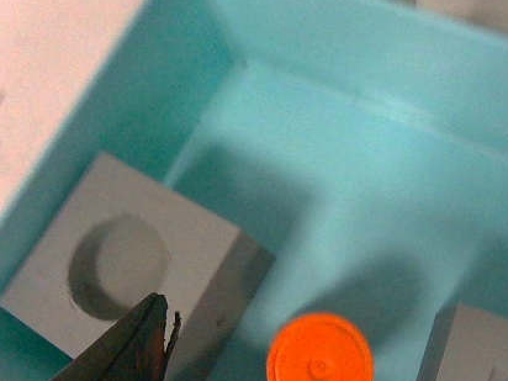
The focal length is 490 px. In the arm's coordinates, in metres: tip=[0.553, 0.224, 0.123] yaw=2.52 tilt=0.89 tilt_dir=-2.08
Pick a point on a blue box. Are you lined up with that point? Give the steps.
Blue box: pixel (422, 162)
Spot straight below the gripper: (360, 335)
Offset right in the image: about 0.041 m
Offset up in the image: about 0.113 m
Image right, in the arm's axes = (cos(yaw), sin(yaw)) = (cos(2.52), sin(2.52)) = (-0.813, 0.582)
Image up, in the arm's axes = (-sin(yaw), cos(yaw)) = (-0.582, -0.813)
Move = offset right * image right + offset up * image up = 0.041 * (-0.813, 0.582) + 0.113 * (-0.582, -0.813) = (-0.099, -0.068) m
New position = tip + move = (0.553, 0.224) + (-0.099, -0.068) = (0.454, 0.156) m
Distance to move = sqrt((-0.099)^2 + (-0.068)^2) = 0.120 m
Lined up (within 0.02 m)? 0.120 >= 0.02, so no
